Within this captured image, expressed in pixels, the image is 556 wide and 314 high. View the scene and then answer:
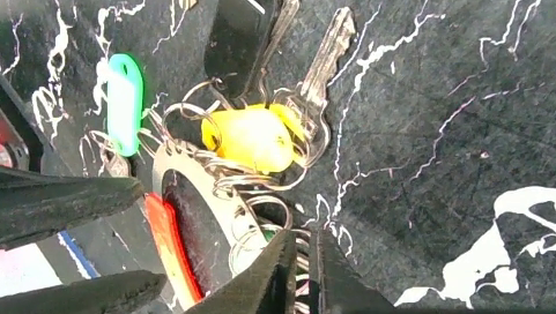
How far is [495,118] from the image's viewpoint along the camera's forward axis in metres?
0.117

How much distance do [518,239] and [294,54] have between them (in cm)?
8.4

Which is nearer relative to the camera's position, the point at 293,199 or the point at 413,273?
the point at 413,273

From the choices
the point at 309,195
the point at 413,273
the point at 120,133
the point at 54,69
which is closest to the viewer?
the point at 413,273

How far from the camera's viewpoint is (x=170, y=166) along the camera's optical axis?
220 mm

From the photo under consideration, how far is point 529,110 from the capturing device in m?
0.111

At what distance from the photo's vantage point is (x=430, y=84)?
0.415 feet

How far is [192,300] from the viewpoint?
0.244 meters

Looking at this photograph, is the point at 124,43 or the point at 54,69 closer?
the point at 124,43

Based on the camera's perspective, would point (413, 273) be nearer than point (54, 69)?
Yes

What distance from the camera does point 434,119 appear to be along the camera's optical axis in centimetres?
12.9

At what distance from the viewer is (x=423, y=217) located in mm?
141

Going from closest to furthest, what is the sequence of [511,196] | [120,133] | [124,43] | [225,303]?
[225,303] → [511,196] → [124,43] → [120,133]

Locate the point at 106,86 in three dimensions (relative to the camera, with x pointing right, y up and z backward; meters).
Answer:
(-0.078, 0.032, -0.240)

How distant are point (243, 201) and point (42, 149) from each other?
0.674 feet

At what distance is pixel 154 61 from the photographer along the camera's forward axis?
20.7cm

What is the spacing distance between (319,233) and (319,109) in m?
0.039

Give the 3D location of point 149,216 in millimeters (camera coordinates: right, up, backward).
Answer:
(-61, -29, -248)

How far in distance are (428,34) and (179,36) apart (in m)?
0.101

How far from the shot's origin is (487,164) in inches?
4.82

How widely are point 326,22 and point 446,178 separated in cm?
5.5

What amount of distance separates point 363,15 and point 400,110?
2.7cm

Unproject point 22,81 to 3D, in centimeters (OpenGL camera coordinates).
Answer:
(-14.7, 4.3, -30.7)
